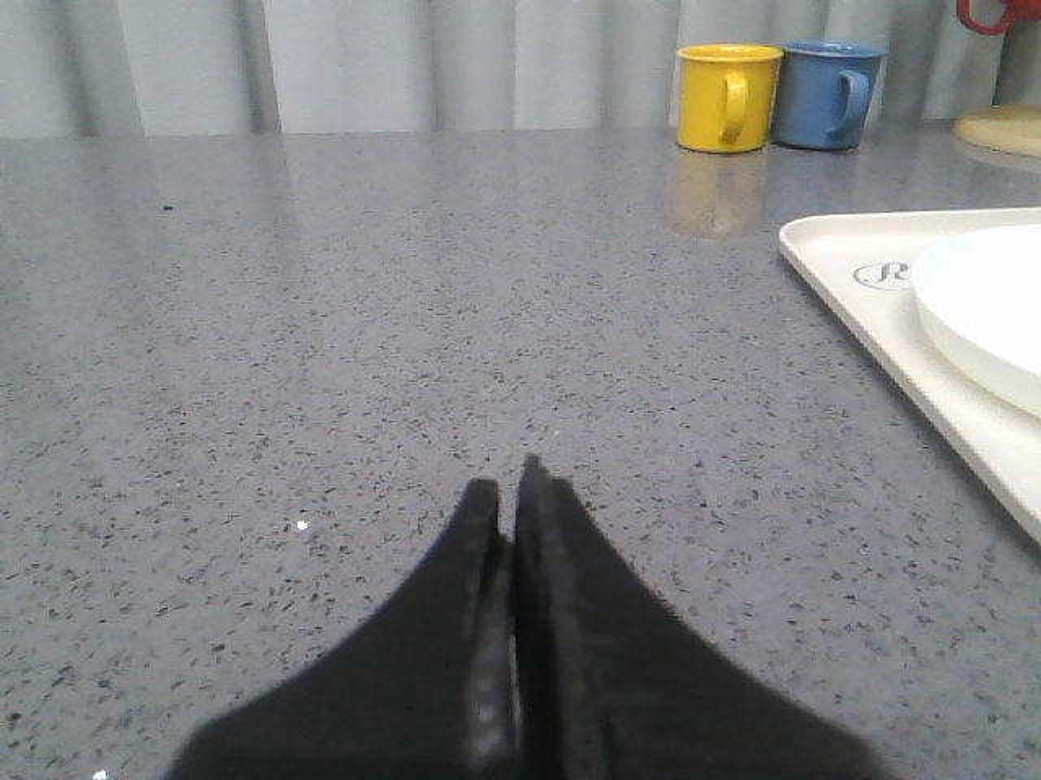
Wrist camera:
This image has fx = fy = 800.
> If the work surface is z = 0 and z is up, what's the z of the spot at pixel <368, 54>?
2.4 inches.
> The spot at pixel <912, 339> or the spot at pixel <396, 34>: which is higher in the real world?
The spot at pixel <396, 34>.
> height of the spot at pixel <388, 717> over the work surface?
3.6 inches.
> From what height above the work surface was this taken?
5.7 inches.
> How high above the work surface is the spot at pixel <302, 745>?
3.7 inches.
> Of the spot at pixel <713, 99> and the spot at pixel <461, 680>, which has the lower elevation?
The spot at pixel <713, 99>.
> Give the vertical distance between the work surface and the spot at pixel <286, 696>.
3.6 inches.
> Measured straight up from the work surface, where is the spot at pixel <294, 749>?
3.7 inches.
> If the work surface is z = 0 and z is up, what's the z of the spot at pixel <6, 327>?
0.0 inches.
